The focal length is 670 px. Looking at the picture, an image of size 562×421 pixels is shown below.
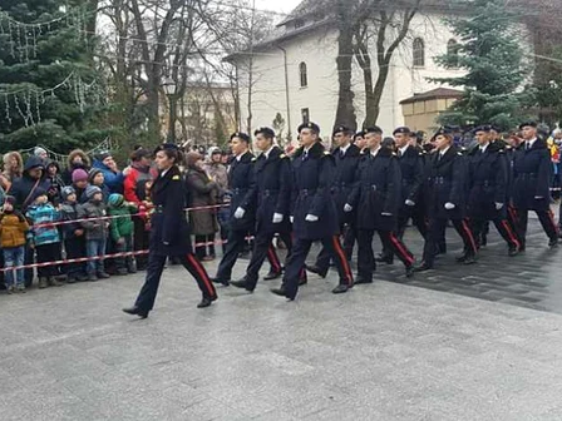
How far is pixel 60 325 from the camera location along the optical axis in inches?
283

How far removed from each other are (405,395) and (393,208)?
421 cm

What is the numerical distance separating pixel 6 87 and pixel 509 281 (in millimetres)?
8994

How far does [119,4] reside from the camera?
22.0m

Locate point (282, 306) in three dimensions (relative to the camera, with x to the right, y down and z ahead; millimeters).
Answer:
(23, 1062, 7460)

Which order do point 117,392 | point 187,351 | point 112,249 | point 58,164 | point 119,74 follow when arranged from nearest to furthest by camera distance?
point 117,392 < point 187,351 < point 112,249 < point 58,164 < point 119,74

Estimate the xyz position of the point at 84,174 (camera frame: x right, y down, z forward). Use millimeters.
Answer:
(-2894, -527, 10045)

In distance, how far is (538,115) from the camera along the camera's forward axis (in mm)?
23025

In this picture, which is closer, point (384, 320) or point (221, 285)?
point (384, 320)

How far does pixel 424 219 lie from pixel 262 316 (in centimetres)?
489

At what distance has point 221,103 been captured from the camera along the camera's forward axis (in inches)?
1772

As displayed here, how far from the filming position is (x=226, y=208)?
11752mm

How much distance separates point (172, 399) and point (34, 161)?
5.82 meters

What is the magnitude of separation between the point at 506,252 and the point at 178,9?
49.2 feet

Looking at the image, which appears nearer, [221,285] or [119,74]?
[221,285]

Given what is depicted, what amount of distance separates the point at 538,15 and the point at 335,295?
29291mm

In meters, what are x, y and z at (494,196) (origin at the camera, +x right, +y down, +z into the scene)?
(3.20, -0.22, 9.99)

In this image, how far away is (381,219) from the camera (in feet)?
27.9

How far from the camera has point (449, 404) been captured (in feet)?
14.3

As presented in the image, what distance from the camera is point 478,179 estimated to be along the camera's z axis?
33.2ft

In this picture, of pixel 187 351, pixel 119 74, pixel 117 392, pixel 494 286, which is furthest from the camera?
pixel 119 74

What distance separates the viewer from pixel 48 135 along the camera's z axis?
40.9 ft

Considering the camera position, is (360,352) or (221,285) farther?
(221,285)
